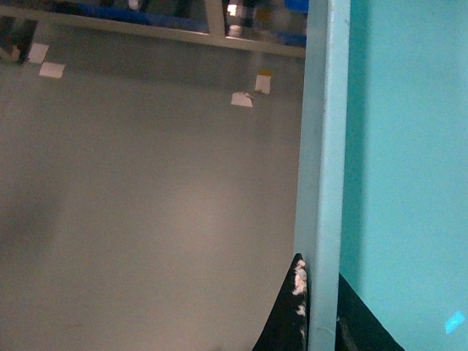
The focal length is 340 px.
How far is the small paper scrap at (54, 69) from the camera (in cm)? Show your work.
Physical size ≈ 6.9 cm
Opposite edges: (40, 68), (62, 71)
Apparent size = sqrt((62 - 40)^2 + (71 - 68)^2) = 22 px
Depth = focal length * physical size / apparent size = 340 * 6.9 / 22 = 106.6 cm
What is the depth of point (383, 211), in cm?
15.6
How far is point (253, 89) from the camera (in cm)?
110.4
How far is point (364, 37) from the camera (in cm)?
16.7
